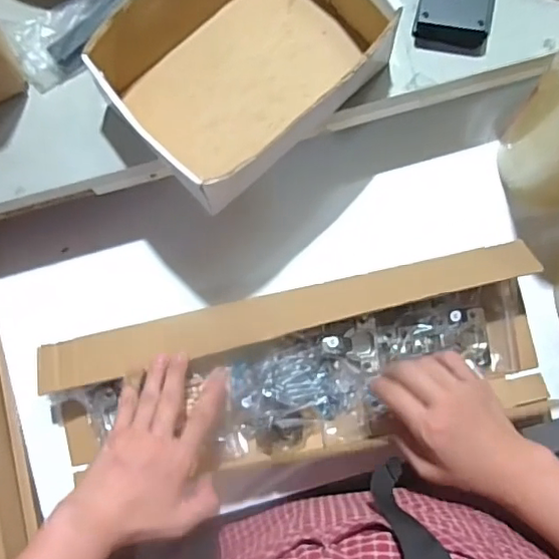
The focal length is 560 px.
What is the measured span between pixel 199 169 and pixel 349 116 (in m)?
0.153

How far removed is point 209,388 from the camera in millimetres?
502

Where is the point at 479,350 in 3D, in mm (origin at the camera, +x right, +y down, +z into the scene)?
(207, 75, 565)

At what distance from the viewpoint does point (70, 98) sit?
1.834ft

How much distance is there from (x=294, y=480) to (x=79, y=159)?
1.222 feet

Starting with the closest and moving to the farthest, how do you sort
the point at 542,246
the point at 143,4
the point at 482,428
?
1. the point at 482,428
2. the point at 143,4
3. the point at 542,246

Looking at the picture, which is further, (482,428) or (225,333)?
(225,333)

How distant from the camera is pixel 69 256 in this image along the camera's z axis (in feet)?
2.049

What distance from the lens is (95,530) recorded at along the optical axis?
1.370ft

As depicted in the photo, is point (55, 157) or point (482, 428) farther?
point (55, 157)

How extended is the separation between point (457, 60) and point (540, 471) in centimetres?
38.1

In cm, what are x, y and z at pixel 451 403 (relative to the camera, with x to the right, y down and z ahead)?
(13.9, 10.2, 43.7)

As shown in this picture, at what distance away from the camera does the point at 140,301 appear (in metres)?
0.608

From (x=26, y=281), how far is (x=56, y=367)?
0.120 metres

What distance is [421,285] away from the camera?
21.70 inches

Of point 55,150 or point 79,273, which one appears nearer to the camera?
point 55,150

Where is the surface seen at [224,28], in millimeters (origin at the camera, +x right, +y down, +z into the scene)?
(-51, -229, 570)

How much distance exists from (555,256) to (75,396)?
1.731 feet

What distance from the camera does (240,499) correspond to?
54.3cm

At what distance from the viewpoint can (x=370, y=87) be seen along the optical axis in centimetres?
55.9

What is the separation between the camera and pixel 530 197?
60.9 cm

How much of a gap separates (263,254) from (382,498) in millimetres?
300

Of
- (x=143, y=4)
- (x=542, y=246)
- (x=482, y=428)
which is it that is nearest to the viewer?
(x=482, y=428)
